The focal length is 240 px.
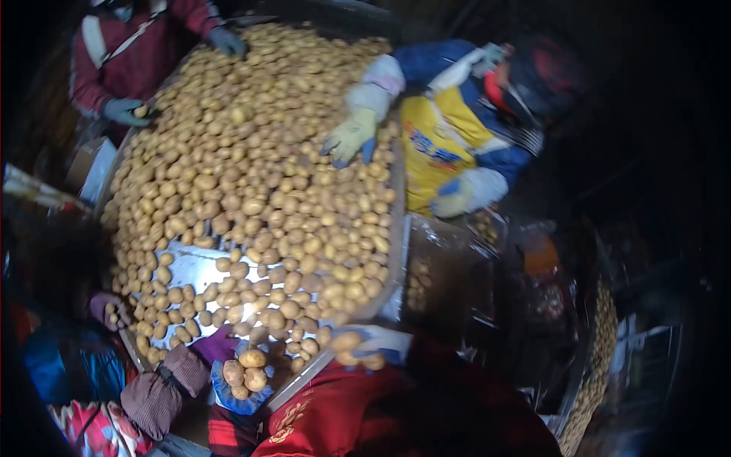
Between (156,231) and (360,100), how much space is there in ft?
2.110

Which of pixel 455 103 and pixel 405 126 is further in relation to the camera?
pixel 405 126

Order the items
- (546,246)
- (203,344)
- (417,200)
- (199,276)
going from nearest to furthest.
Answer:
(203,344)
(199,276)
(417,200)
(546,246)

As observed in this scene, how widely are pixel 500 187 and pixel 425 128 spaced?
12.28 inches

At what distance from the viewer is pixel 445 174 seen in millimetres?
739

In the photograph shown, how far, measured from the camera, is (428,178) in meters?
0.777

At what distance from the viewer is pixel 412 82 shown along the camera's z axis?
59.4 cm

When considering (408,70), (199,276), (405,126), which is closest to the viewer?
(199,276)

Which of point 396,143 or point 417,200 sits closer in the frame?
point 396,143

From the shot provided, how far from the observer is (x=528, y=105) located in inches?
11.81

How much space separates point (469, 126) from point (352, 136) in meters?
0.320

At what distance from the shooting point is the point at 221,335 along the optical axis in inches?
16.54

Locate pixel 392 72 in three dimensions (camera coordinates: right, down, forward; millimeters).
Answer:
(98, -473, 574)

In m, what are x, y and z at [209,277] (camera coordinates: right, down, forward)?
(-0.376, 0.115, 0.492)

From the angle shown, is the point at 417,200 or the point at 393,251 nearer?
the point at 393,251

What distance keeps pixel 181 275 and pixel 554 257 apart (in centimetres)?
254.2

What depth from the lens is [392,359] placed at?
40.0cm

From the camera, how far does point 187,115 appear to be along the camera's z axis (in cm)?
48.8

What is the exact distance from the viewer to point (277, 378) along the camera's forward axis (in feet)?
1.550

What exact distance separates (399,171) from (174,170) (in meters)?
0.658

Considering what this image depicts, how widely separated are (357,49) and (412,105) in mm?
474

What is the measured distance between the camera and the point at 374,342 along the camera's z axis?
1.307 feet

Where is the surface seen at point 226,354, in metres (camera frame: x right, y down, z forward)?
(-0.293, 0.272, 0.404)
